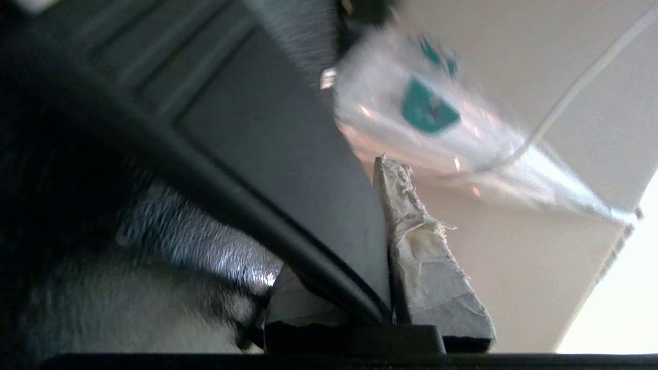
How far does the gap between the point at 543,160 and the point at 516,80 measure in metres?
0.132

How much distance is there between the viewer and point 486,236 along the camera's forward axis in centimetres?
55.6

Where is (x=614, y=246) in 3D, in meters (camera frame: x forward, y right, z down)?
(0.533, 0.459, 0.098)

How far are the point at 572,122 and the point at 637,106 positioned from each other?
92 mm

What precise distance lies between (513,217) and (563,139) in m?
0.146

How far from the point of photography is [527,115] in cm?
53.0

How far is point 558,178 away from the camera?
1.689 feet

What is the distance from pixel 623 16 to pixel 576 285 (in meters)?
0.423

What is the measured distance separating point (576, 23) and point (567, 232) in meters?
0.326

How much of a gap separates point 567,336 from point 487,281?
0.537 ft

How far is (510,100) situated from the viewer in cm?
53.0

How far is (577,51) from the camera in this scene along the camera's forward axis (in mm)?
508

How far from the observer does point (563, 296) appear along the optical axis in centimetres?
55.0

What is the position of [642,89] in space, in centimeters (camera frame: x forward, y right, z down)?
(50.2, 47.5, -14.7)

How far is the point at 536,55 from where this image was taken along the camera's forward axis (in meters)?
0.516

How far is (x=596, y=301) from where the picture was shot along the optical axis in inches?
21.69

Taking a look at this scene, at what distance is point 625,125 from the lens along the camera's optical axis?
0.511 meters

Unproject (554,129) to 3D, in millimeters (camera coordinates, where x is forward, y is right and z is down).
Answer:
(527, 359, -91)
